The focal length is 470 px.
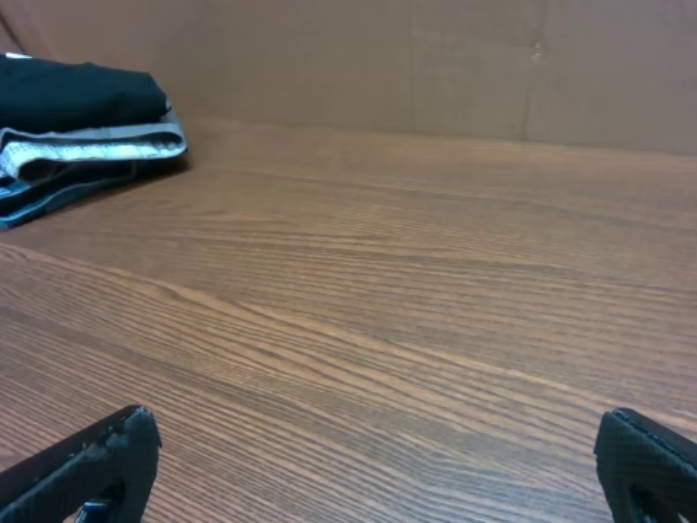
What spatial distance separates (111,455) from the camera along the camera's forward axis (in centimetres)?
8.2

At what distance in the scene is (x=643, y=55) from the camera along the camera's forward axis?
0.476 metres

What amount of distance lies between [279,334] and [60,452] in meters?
0.284

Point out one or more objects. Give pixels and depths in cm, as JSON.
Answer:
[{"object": "brown cardboard wall", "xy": [497, 73], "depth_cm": 55.2}]

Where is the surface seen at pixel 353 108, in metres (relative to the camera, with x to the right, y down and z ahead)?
(0.008, -0.216, 0.663)

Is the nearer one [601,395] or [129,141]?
[601,395]

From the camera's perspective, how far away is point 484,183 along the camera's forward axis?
50.5cm

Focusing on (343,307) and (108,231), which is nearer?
(343,307)

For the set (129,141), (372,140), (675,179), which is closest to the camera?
(675,179)

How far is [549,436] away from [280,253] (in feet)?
0.905

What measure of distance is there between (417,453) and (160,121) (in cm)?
52.4

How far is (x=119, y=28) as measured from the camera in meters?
0.765

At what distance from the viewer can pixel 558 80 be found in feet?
1.729

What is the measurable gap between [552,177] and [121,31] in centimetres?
70.0

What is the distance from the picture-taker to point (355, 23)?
592 mm

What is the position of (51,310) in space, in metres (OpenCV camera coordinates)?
(-0.253, 0.042, 0.416)

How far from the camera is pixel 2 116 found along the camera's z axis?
20.93 inches

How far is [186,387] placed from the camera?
1.068ft
